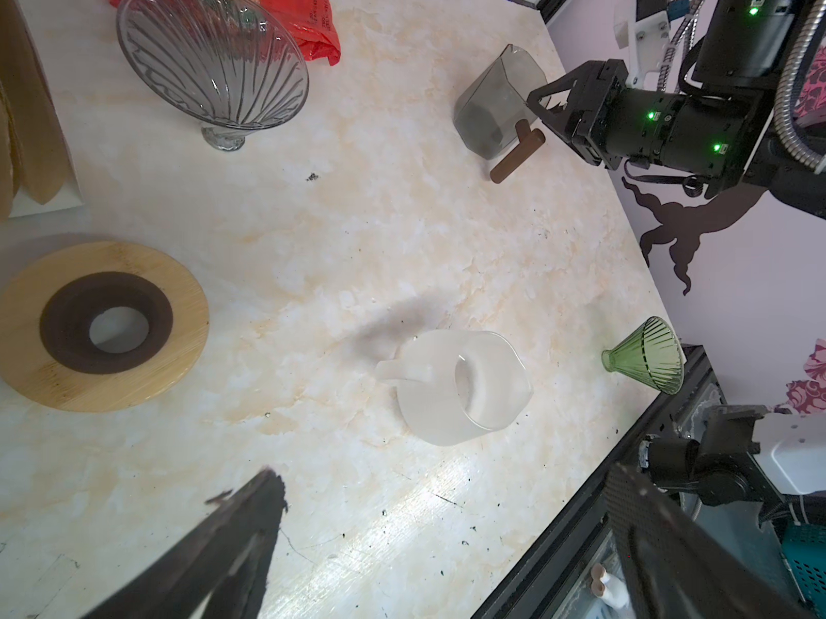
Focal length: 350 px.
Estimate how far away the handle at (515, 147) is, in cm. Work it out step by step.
Physical size ≈ 7.3 cm
Edges: (490, 173), (534, 129)
Apparent size = √((534 - 490)² + (173 - 129)²) = 62 px
Distance = focal length · physical size / apparent size = 350 · 7.3 / 62 = 41.2 cm
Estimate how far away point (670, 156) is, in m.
0.303
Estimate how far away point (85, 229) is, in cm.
23.8
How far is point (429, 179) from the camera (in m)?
0.418
